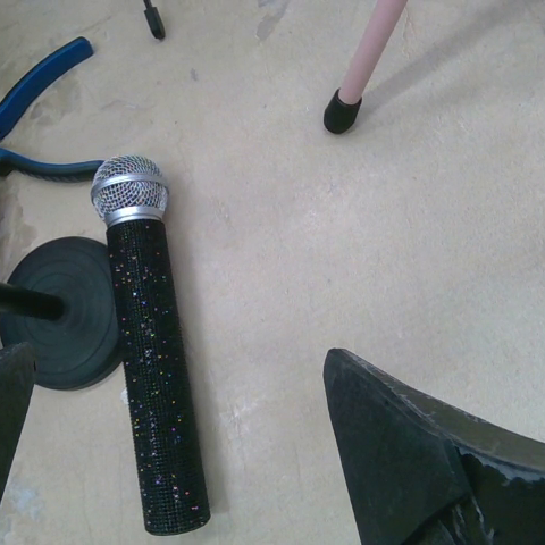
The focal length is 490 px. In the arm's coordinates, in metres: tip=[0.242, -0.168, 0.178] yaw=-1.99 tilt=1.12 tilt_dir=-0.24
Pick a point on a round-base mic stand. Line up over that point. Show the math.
Round-base mic stand: at (60, 312)
Spot straight below the gripper: (282, 379)
Offset right in the image ≈ -0.145 m
Offset up in the image ≈ 0.044 m
Image right, in the arm's axes = (cos(yaw), sin(yaw)) = (cos(-1.99), sin(-1.99)) = (-0.407, -0.913)
Image up, in the arm's axes = (-sin(yaw), cos(yaw)) = (0.913, -0.407)
Move = offset right × image right + offset up × image up = -0.145 × (-0.407, -0.913) + 0.044 × (0.913, -0.407) = (0.099, 0.114) m
Goal = tip + move = (0.242, -0.168) + (0.099, 0.114) = (0.341, -0.054) m
Length of the move = √(0.099² + 0.114²) = 0.151 m
Lined up before moving (within 0.02 m)? 0.151 ≥ 0.02, so no
